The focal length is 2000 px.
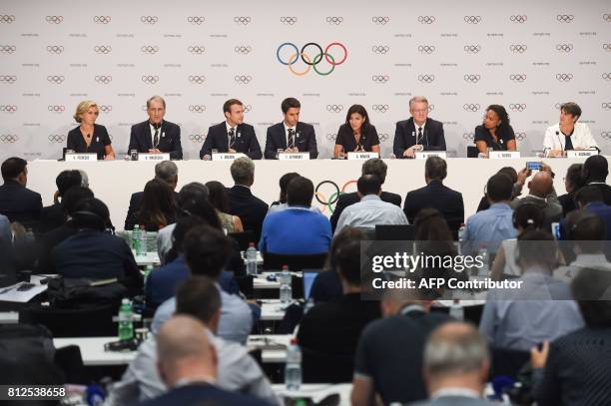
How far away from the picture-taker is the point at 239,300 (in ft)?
31.2

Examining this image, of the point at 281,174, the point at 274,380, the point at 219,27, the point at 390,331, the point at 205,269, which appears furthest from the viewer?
the point at 219,27

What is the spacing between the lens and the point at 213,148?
24.4 meters

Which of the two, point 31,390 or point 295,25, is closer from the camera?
point 31,390

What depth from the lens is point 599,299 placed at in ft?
25.9

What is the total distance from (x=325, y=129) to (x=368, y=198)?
427 inches

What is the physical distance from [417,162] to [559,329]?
42.6 ft

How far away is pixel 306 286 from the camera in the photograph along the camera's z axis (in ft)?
40.0

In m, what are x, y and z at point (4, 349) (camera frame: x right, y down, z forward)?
(-1.20, 0.58, 7.94)

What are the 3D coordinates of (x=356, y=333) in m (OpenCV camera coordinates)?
(0.24, 0.60, 9.14)

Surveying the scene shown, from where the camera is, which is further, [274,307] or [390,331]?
[274,307]

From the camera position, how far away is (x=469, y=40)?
2755 centimetres

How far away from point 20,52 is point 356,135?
210 inches

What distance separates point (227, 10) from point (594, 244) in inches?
608

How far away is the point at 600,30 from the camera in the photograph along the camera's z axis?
27.8 meters

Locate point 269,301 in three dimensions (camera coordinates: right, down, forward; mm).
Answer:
(-243, 658, 13289)

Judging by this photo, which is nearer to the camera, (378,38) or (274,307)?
(274,307)

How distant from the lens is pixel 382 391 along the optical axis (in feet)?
24.6

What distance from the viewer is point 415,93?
2750 centimetres

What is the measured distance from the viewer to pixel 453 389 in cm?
570

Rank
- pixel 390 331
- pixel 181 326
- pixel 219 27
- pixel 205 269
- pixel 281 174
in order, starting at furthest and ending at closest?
pixel 219 27 > pixel 281 174 > pixel 205 269 > pixel 390 331 > pixel 181 326

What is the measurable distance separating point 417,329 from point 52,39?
19.9m

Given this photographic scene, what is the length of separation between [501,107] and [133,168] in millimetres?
4955
